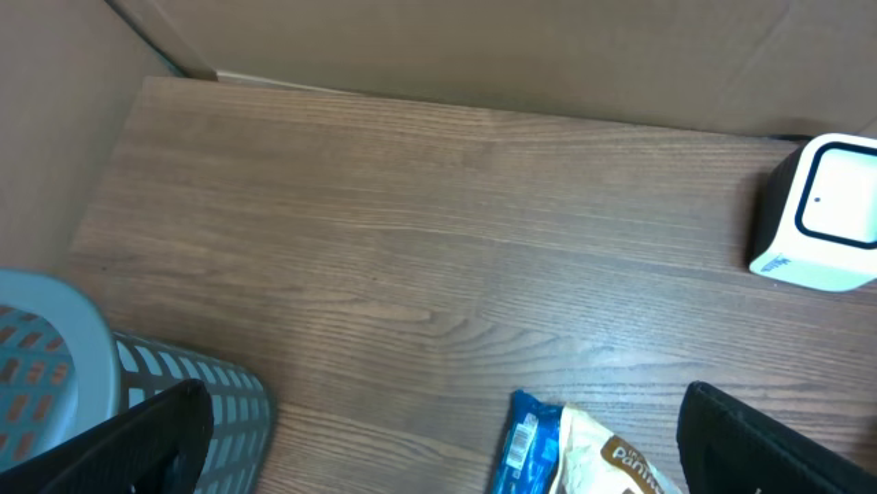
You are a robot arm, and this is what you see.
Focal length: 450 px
| the pale pouch forward offset from the fingertips along the gripper's axis | 8 inches |
| Image-frame vertical shift to point the jaws at the pale pouch | down |
| fingertip distance (the white barcode scanner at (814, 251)) | 17 inches |
| the pale pouch left or right of hand | right |
